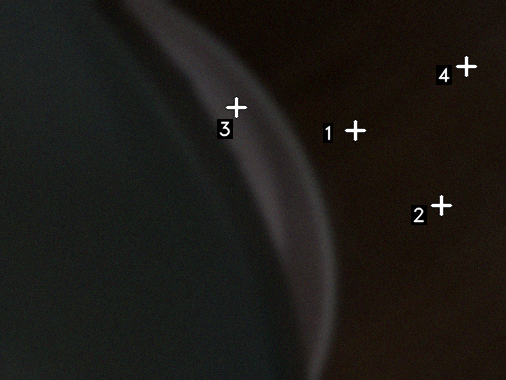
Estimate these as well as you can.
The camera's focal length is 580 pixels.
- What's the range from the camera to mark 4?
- I'd estimate 6 inches.
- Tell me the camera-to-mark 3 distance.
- It's about 7 inches away.
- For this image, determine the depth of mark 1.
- About 7 inches from the camera.
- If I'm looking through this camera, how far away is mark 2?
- Close to 7 inches.
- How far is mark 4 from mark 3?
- I get 3 inches.
